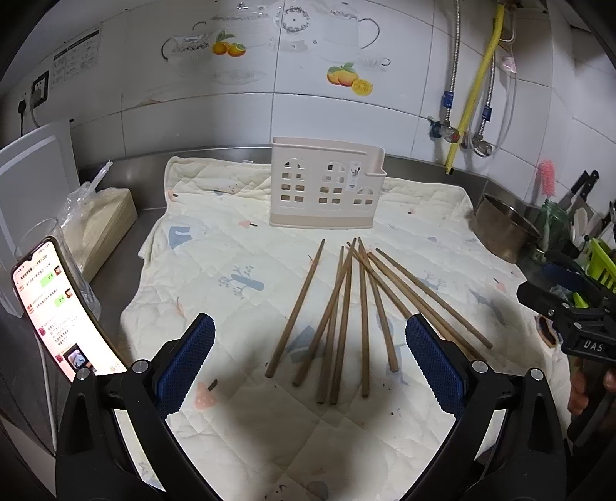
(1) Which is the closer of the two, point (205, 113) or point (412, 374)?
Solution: point (412, 374)
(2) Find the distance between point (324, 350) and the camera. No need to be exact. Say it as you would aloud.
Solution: twenty-three centimetres
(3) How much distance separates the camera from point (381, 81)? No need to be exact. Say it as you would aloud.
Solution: thirty-nine centimetres
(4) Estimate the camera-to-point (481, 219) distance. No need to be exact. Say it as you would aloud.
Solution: forty-four centimetres
